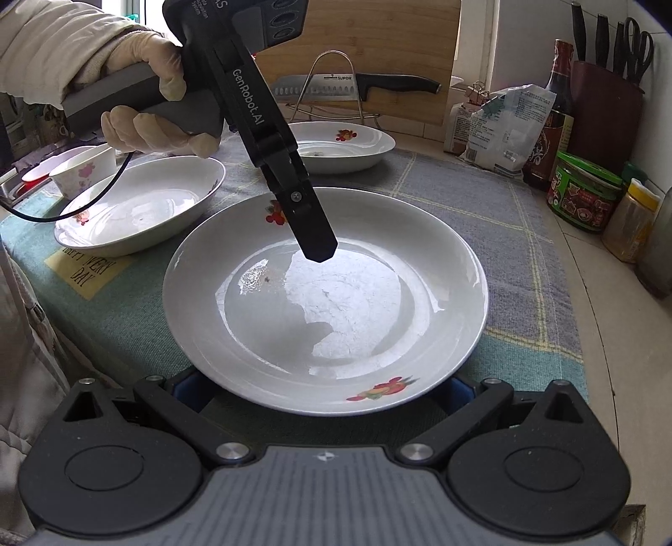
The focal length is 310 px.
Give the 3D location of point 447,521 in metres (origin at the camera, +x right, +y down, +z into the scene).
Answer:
(0.019, 0.037, 0.036)

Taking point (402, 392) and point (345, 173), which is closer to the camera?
point (402, 392)

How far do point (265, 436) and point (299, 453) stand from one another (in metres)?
0.081

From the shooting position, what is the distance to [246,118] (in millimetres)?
112

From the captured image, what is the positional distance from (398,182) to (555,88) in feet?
0.957

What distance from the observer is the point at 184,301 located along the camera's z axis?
140 millimetres

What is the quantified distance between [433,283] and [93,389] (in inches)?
7.02

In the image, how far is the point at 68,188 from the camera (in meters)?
0.279

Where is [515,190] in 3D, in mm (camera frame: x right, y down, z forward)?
(254, -130, 348)

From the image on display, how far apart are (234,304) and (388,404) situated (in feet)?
0.365

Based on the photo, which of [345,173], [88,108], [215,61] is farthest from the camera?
[345,173]

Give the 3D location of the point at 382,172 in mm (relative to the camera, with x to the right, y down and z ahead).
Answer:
(68, -135, 346)

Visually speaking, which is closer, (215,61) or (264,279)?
(215,61)

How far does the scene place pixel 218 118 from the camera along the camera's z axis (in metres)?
0.160

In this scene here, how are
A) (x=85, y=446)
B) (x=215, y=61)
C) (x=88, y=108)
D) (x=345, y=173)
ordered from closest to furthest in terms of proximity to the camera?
(x=85, y=446)
(x=215, y=61)
(x=88, y=108)
(x=345, y=173)

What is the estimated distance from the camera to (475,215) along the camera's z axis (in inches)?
11.07

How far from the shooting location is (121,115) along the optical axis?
0.141 meters

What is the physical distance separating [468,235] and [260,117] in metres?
0.206

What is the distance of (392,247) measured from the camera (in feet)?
0.697

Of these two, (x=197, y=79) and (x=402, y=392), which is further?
(x=197, y=79)

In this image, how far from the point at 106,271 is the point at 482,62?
68.5 centimetres

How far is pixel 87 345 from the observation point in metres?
0.154

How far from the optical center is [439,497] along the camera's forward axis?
41 mm
